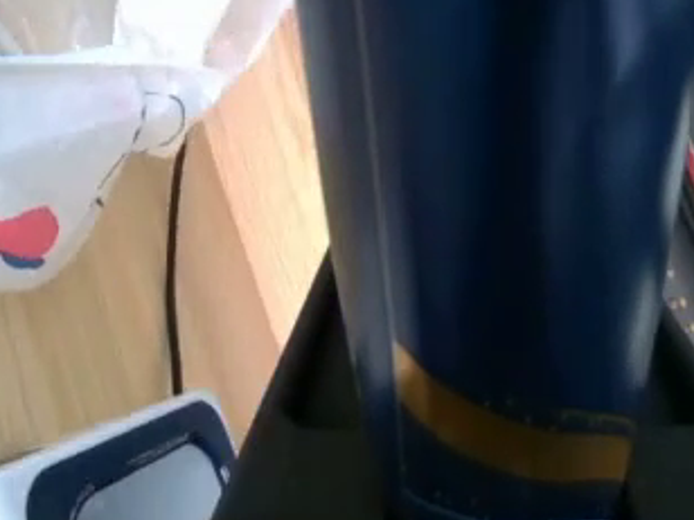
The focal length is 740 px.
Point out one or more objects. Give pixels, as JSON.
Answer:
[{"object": "tube", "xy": [485, 122]}]

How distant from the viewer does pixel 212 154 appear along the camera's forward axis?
57.9 cm

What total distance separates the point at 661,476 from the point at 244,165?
52.8cm

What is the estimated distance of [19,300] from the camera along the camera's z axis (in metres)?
0.298

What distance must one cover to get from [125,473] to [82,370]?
0.120 metres

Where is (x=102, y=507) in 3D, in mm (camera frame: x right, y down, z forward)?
(-62, 64, 197)

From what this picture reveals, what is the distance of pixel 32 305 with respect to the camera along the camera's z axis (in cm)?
30.4

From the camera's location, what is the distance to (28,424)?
27.4cm

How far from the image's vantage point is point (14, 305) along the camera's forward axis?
294 mm

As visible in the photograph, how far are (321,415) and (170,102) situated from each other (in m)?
0.226

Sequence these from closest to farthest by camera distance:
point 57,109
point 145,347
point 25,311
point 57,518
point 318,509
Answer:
1. point 318,509
2. point 57,518
3. point 57,109
4. point 25,311
5. point 145,347

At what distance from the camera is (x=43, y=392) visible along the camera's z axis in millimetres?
289

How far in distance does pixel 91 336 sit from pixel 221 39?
14.3 cm

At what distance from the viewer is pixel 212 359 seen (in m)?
0.440

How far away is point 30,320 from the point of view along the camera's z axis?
11.79 inches

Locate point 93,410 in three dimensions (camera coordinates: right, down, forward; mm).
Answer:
(-102, 62, 312)

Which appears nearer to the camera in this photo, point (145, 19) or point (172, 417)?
point (172, 417)

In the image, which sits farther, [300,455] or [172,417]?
[172,417]
